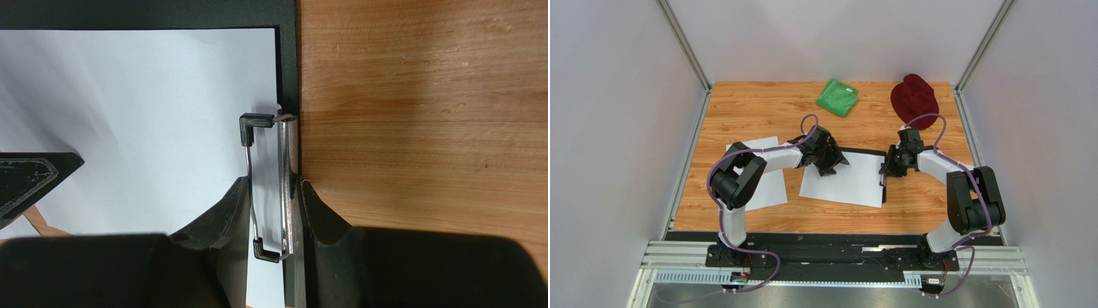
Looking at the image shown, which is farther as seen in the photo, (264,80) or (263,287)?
(263,287)

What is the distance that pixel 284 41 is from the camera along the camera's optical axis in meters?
0.120

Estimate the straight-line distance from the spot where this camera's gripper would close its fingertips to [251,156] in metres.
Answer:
0.018

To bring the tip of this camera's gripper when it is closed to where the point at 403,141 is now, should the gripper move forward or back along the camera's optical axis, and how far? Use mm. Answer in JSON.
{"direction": "back", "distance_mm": 28}

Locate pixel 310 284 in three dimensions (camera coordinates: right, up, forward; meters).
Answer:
(0.010, -0.033, 0.068)

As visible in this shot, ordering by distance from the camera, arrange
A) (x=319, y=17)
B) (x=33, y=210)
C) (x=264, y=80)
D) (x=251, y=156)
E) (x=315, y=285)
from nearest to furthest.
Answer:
(x=315, y=285)
(x=319, y=17)
(x=264, y=80)
(x=251, y=156)
(x=33, y=210)

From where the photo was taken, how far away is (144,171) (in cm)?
20.1

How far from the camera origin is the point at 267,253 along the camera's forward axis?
17.5 cm

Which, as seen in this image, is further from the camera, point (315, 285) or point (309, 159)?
point (309, 159)

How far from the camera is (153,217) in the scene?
0.226 metres

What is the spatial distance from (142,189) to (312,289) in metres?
0.184

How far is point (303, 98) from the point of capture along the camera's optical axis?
0.426 feet

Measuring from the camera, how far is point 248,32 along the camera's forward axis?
0.406 ft

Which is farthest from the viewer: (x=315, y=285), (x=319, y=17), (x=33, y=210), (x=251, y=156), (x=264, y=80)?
(x=33, y=210)

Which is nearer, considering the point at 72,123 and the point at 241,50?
the point at 241,50

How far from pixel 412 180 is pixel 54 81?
0.236 metres

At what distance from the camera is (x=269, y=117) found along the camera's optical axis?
131mm

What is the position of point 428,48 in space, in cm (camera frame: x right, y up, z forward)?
(5.9, 3.9, 10.2)

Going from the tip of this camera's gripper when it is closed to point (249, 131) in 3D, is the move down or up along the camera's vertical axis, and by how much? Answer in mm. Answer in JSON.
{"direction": "up", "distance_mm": 28}

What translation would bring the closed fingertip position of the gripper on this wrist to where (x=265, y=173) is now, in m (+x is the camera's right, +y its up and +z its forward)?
(-0.002, 0.006, 0.003)

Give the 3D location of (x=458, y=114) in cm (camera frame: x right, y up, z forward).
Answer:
(7.5, 1.6, 10.8)

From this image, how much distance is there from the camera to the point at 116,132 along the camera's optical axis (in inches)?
7.57

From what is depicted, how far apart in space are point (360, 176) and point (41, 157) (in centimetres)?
23.3

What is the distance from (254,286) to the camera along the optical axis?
0.705 feet

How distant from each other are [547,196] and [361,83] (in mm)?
87

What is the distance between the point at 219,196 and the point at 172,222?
62 mm

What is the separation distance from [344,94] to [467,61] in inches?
1.80
